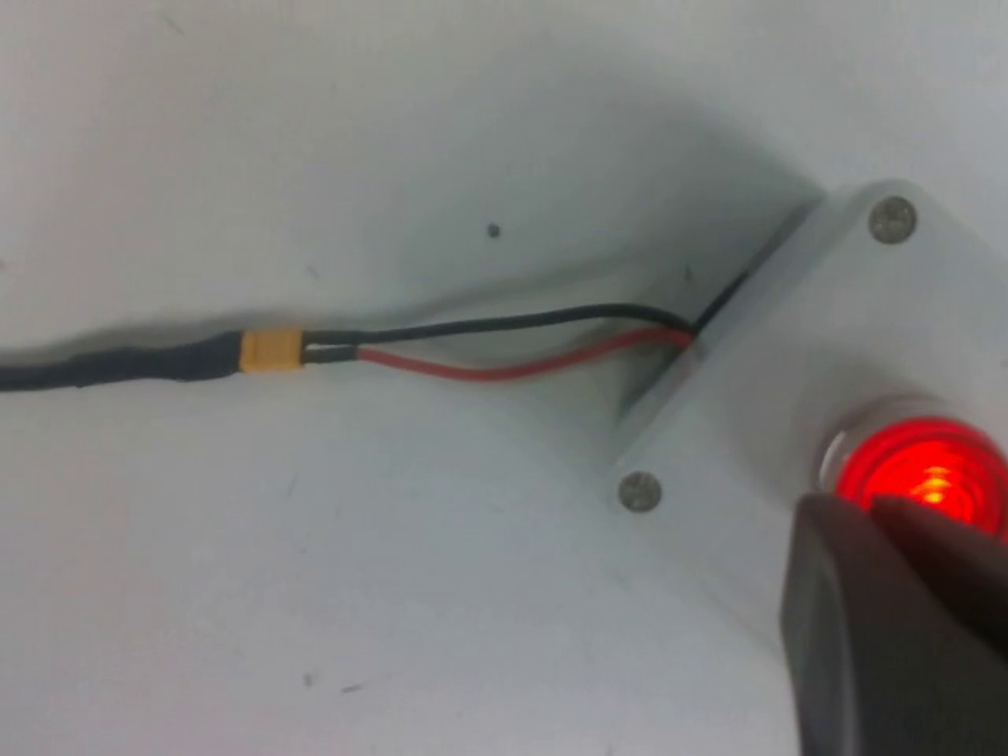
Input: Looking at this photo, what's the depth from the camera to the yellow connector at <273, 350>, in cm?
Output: 24.7 centimetres, roughly.
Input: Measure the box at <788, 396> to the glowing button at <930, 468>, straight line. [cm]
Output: Looks like 2.5 centimetres.
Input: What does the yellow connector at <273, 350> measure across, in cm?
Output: Roughly 1.1 centimetres.
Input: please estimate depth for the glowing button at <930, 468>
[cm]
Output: I'd say 14.7 centimetres.
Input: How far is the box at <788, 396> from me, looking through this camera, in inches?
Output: 6.3 inches.
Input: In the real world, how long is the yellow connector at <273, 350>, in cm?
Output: It's about 1.6 centimetres long.
